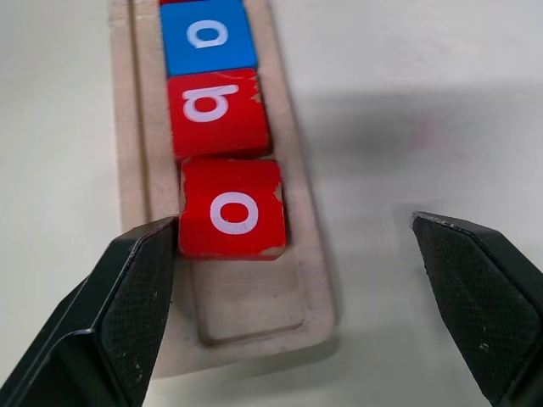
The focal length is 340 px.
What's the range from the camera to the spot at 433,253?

~3.6 in

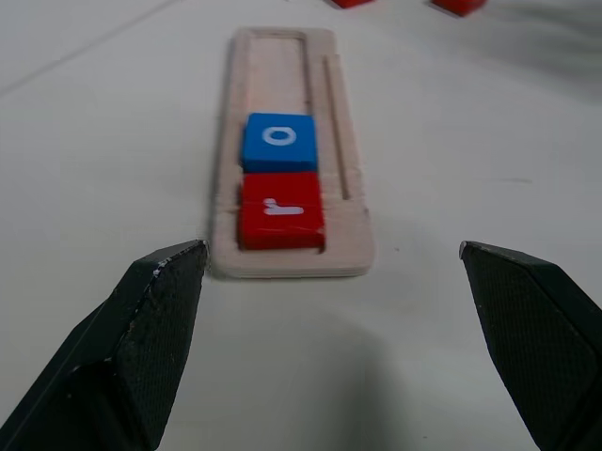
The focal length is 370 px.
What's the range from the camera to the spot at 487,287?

~3.5 in

